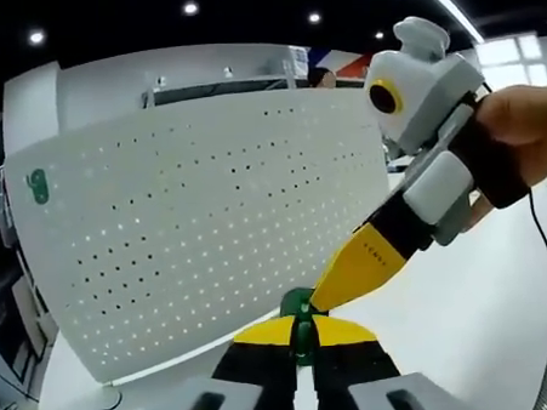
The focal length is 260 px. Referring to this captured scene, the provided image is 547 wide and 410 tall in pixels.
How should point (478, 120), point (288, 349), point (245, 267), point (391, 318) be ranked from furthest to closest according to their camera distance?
1. point (245, 267)
2. point (391, 318)
3. point (478, 120)
4. point (288, 349)

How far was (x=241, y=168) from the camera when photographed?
0.380 meters

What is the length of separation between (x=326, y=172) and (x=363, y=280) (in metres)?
0.374

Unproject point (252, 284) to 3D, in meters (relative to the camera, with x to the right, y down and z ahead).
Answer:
(-0.035, 0.128, 0.401)

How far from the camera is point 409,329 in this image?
0.949ft

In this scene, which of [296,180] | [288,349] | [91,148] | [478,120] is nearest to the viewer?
[288,349]

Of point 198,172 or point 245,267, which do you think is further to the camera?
point 245,267

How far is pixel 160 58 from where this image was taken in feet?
7.885

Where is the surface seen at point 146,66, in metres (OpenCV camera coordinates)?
(-1.480, -1.530, 2.326)

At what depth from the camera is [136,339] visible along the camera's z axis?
0.997 ft

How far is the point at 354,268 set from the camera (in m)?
0.109

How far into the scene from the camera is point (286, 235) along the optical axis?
1.405ft

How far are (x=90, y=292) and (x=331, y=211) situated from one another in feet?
1.423

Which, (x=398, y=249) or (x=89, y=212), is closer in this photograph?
(x=398, y=249)

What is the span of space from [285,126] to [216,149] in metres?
0.128

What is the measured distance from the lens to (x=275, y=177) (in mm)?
411

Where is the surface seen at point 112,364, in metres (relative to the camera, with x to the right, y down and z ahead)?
(-0.256, 0.245, 0.280)

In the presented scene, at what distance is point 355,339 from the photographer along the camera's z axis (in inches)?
3.14

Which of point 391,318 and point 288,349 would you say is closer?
point 288,349

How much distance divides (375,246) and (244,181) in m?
0.297

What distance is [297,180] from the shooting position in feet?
1.421

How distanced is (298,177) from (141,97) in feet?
8.734

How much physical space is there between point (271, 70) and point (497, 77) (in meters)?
4.625
